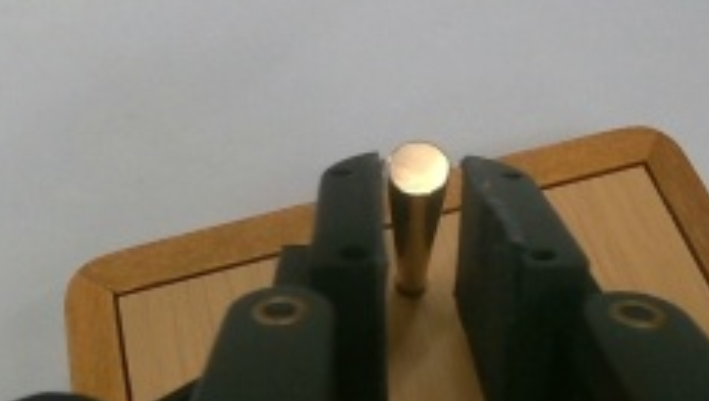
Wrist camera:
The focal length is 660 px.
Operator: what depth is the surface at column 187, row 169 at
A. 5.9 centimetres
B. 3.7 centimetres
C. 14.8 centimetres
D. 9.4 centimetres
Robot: C
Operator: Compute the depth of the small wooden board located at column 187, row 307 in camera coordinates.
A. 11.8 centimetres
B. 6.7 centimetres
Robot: A
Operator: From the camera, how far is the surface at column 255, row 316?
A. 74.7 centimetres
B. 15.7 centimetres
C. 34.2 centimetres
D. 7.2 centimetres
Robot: D
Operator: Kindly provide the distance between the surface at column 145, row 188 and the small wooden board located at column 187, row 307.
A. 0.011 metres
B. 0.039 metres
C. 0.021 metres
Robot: B
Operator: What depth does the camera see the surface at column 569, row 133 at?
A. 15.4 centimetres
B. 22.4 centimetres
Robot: A
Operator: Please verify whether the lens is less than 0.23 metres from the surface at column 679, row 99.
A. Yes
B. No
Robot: A
